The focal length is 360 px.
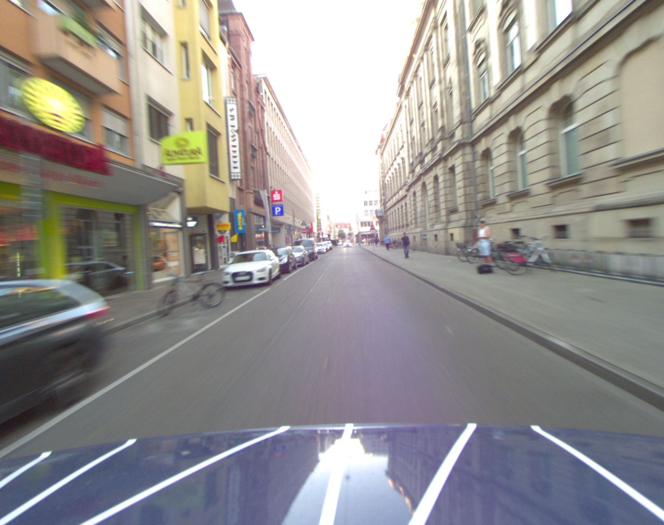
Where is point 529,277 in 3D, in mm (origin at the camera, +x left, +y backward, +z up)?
(-6373, -11339, -448)

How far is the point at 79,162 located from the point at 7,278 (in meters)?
5.13

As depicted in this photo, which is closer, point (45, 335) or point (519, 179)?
point (45, 335)

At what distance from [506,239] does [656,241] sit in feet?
26.1

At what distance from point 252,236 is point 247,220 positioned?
4.17 ft

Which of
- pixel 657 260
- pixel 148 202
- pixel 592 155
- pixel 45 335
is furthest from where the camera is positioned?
pixel 148 202

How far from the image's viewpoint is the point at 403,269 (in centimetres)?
1792

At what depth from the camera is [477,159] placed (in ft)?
64.7

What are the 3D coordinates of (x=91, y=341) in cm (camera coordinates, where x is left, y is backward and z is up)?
(284, -452, -92)

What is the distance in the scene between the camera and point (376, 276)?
15.9m

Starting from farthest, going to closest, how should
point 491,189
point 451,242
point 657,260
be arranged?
1. point 451,242
2. point 491,189
3. point 657,260

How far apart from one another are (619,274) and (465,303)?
4.76 meters

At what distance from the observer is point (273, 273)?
15.0 metres

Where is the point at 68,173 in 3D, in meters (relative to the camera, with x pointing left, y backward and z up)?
(6.42, -9.12, 2.20)

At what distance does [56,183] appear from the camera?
8.02m

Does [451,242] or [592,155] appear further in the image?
[451,242]

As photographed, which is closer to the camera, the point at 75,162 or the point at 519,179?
the point at 75,162

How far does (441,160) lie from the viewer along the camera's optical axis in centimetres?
2348

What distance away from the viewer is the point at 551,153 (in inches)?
495

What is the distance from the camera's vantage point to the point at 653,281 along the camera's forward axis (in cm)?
804

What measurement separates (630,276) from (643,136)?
3.54m

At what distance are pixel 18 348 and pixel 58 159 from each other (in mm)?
5972

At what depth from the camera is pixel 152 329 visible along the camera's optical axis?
8.53 metres
